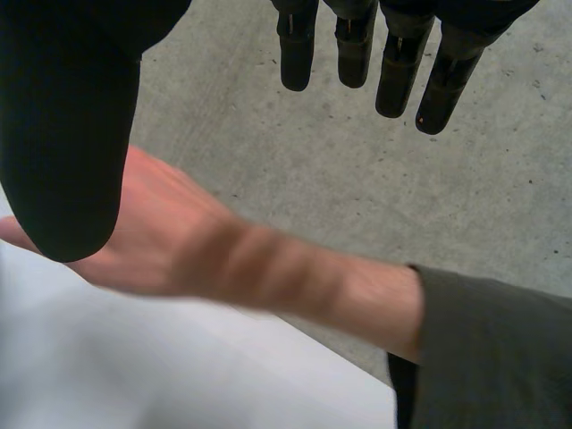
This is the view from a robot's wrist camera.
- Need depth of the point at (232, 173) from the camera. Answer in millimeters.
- About 695 mm
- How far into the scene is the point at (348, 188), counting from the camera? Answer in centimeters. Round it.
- About 66 cm
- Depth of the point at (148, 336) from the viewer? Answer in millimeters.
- About 495 mm
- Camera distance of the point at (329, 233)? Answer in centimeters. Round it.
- About 68 cm
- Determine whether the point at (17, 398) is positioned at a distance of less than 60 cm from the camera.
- Yes
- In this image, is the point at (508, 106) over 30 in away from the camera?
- No
